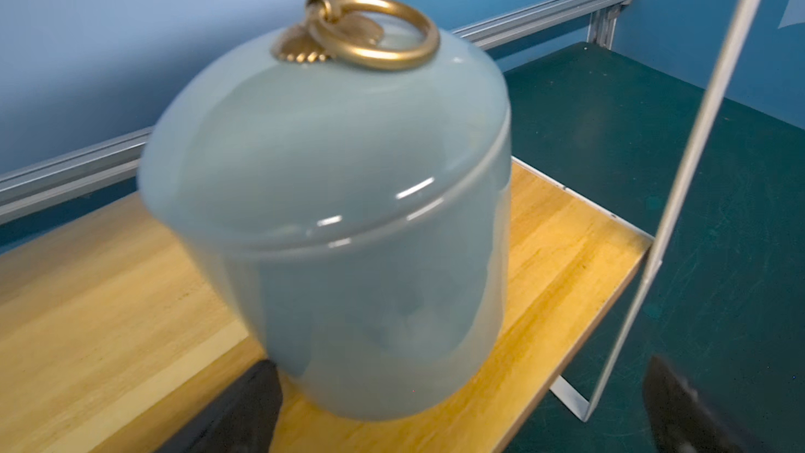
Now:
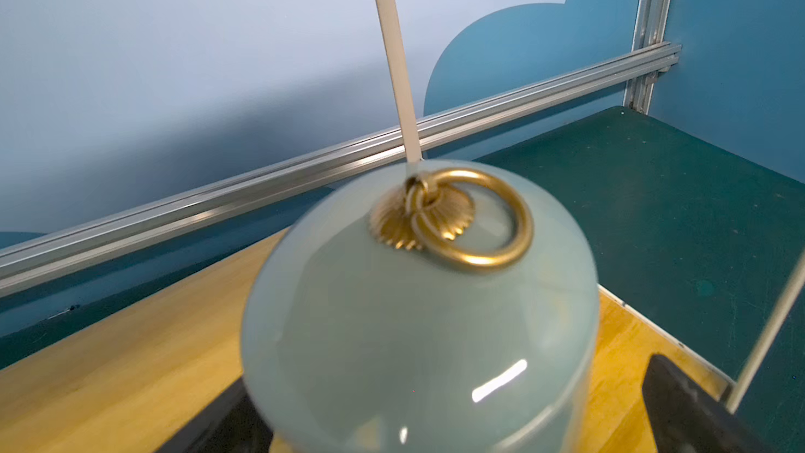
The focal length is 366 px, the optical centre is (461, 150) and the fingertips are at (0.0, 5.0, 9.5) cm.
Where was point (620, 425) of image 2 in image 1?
[553, 281]
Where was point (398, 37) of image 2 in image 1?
out of view
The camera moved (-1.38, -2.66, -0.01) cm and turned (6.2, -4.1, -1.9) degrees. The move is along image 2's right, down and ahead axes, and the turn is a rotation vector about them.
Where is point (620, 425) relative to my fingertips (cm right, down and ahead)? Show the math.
Same point in image 1: (553, 281)
Lens distortion: small, but non-square pixels can throw off triangulation
Estimated depth ~ 12.3 cm
Right of the camera ~ 5.4 cm
Down from the camera ~ 8.6 cm
From the fingertips = (right, down, depth) - fingertips = (5.4, 8.6, 12.3) - (0.0, 5.0, 9.5) = (5.4, 3.6, 2.8) cm
Would closing now pinch that exact spot? no
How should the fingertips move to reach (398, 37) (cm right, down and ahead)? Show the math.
Same point in image 1: out of view, so can't triangulate
Estimated depth ~ 20.6 cm
Right of the camera ~ -3.6 cm
Down from the camera ~ -5.9 cm
From the fingertips = (right, down, depth) - fingertips = (-3.6, -5.9, 20.6) - (0.0, 5.0, 9.5) = (-3.6, -10.9, 11.1) cm
Would closing now pinch that exact spot? no
